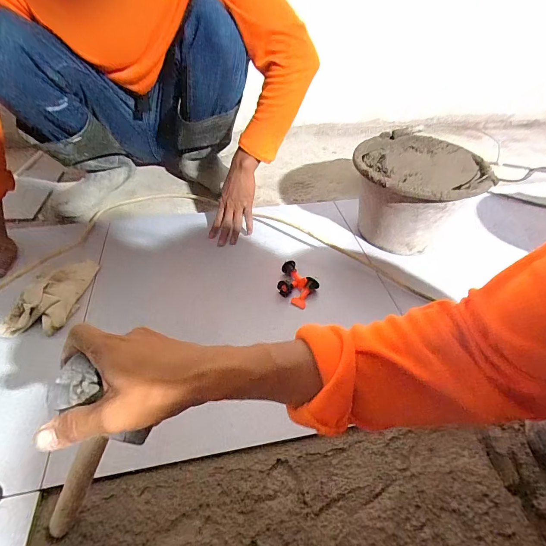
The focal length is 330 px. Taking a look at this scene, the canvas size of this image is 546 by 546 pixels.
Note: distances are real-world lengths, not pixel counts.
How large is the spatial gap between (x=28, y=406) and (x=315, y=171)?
974mm

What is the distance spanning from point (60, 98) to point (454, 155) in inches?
32.46

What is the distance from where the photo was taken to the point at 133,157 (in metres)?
1.006

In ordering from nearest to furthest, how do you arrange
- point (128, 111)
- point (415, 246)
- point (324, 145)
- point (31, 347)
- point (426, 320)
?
point (426, 320) → point (31, 347) → point (415, 246) → point (128, 111) → point (324, 145)

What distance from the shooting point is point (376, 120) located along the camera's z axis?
132.6cm

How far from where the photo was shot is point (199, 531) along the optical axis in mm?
406

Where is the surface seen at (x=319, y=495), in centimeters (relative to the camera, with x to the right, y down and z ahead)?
(6.2, 29.6, 43.7)

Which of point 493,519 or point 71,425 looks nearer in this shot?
point 71,425

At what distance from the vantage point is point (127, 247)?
77.5cm

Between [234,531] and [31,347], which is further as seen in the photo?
[31,347]

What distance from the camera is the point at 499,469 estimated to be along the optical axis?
467 millimetres

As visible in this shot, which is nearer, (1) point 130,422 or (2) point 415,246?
(1) point 130,422

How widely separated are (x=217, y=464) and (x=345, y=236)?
0.576m

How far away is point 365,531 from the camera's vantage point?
412mm

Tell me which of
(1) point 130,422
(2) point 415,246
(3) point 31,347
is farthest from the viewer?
(2) point 415,246

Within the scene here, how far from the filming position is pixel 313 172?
43.93 inches

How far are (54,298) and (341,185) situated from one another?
82.7 centimetres

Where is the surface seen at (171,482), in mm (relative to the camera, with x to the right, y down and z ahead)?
(-135, 280, 439)

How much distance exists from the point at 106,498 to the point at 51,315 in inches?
13.00

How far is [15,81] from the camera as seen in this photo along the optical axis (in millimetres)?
609

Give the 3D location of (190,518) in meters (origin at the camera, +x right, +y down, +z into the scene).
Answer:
(-0.104, 0.309, 0.414)

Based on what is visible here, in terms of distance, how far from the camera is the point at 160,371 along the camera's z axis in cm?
25.0

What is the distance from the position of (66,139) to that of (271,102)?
471 mm
